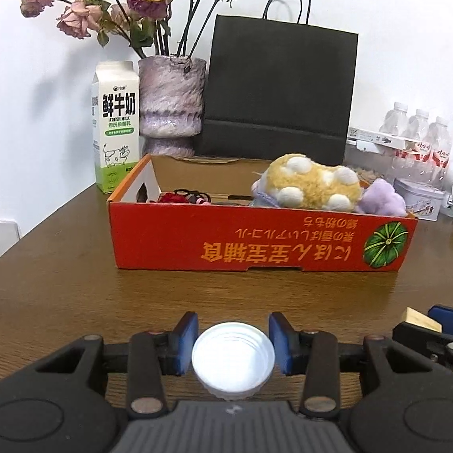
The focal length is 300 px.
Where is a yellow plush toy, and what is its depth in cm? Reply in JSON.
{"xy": [309, 184], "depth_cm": 28.1}
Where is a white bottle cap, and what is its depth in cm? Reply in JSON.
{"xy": [233, 363], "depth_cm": 11.8}
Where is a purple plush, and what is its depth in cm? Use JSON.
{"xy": [381, 198], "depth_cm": 29.3}
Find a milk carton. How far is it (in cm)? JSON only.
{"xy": [116, 127], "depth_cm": 43.6}
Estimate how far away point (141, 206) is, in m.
0.247
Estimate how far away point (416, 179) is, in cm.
56.2
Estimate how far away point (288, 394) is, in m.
0.173
